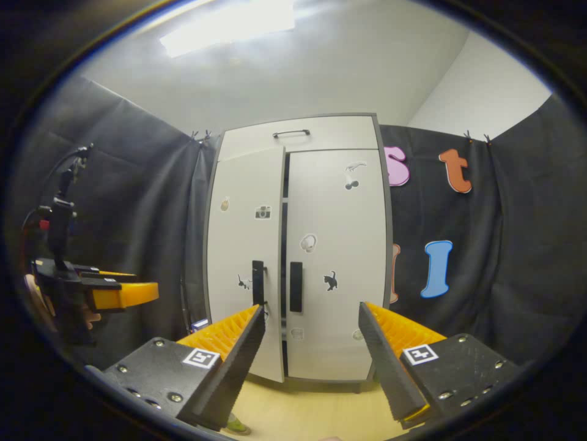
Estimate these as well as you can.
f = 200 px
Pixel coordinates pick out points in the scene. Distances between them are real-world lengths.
[INFO] Euclidean distance the point at [222, 356] to the point at [200, 234]: 1.073 m
[INFO] viewer distance to the point at [359, 149]: 0.522 m
[INFO] extra camera distance the point at [200, 234] compared to the point at [412, 300]: 0.286 m
[INFO] sensor-to-point at [222, 356] distance: 0.073 m
